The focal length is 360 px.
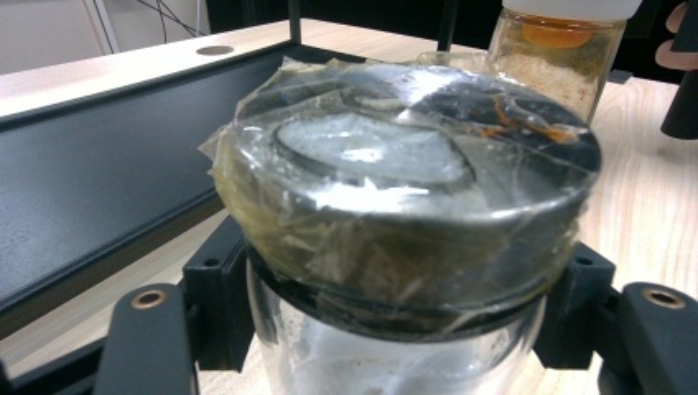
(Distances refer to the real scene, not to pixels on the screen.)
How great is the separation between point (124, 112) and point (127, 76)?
0.456 feet

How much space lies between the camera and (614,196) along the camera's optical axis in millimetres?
213

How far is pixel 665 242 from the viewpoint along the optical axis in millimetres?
182

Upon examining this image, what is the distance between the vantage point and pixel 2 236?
6.58 inches

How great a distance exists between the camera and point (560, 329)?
79mm

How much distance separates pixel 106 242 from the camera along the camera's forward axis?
0.539 feet

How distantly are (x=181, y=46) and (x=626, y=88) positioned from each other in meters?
0.53

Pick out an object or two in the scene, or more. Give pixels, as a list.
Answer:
- jar (412,180)

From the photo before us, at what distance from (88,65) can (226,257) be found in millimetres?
466

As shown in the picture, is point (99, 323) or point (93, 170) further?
point (93, 170)

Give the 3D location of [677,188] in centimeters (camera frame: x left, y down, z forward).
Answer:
(-20.4, -0.6, 22.1)

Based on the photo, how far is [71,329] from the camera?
0.14 m

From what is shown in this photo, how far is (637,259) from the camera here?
171 millimetres

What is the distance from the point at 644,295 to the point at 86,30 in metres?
1.81

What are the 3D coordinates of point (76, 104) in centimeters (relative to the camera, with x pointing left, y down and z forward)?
(21.6, -7.4, 28.1)

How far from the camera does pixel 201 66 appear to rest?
1.158ft

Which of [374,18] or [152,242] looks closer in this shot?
[152,242]

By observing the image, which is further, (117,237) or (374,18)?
(374,18)
